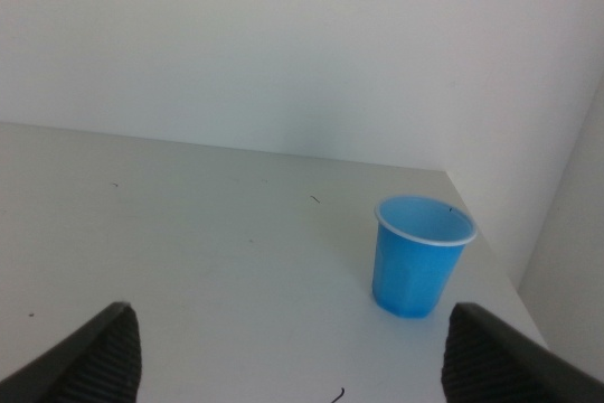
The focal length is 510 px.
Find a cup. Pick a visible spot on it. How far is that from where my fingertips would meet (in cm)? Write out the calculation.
Where the fingertips would meet: pixel (298, 335), depth ≈ 11.9 cm
Cup: pixel (412, 286), depth ≈ 36.4 cm
Forward = object depth - fingertip depth = 36.4 - 11.9 = 24.5 cm
Right of the fingertips ≈ 9.6 cm
Down from the fingertips ≈ 3.0 cm
Distance = √(forward² + right² + down²) = √(24.5² + 9.6² + 3.0²) = 26.5 cm
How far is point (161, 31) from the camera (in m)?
0.596
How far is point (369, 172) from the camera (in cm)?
62.7
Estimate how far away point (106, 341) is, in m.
0.095
